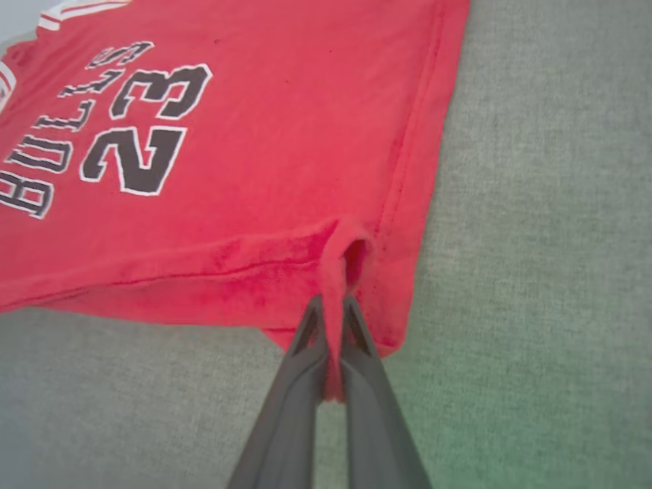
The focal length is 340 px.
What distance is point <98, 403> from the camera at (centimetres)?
16.5 centimetres
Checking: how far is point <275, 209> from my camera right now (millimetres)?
158 millimetres
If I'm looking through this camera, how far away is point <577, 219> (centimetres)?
12.8 centimetres
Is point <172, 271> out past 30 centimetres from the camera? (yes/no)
No
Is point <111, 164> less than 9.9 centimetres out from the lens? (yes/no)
No
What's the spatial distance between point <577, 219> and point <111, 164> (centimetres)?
24.4 centimetres
